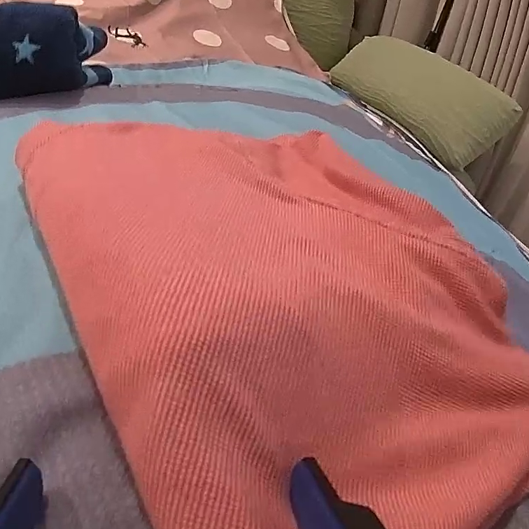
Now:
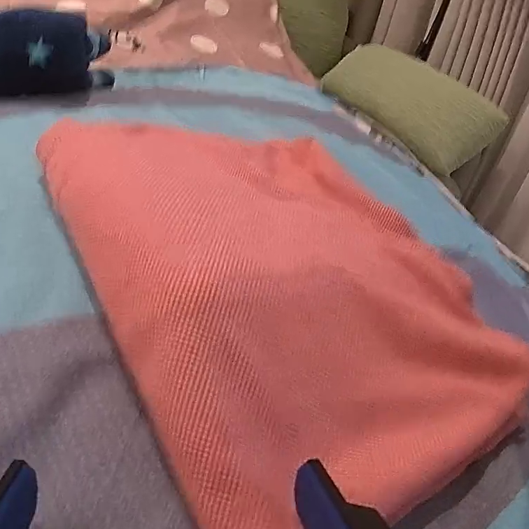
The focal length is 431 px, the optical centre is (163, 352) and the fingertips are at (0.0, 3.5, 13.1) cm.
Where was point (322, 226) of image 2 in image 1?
[333, 231]
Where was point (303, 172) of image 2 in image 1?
[312, 170]
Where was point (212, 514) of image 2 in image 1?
out of view
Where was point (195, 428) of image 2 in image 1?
[187, 498]
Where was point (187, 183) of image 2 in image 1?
[182, 192]
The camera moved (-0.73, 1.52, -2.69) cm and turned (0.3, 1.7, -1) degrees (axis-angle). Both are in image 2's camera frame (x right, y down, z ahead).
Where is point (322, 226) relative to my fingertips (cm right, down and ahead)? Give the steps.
Same point in image 1: (333, 231)
Lens distortion: too large to triangulate
Depth ~ 19.5 cm
Right of the camera ~ 7.8 cm
Down from the camera ~ -6.2 cm
Offset = (right, down, depth) - fingertips = (7.8, -6.2, 19.5) - (0.0, 3.5, 13.1) = (7.8, -9.7, 6.4) cm
Between the fingers? no
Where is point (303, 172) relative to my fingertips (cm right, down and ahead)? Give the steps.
Same point in image 1: (312, 170)
Lens distortion: too large to triangulate
Depth ~ 25.1 cm
Right of the camera ~ 9.0 cm
Down from the camera ~ -11.6 cm
Offset = (right, down, depth) - fingertips = (9.0, -11.6, 25.1) - (0.0, 3.5, 13.1) = (9.0, -15.1, 12.0) cm
Between the fingers? no
